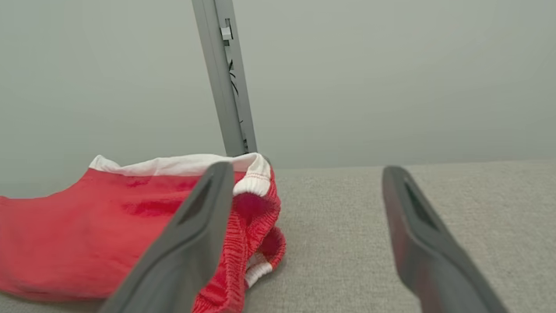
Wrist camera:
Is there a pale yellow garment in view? nope
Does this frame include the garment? yep
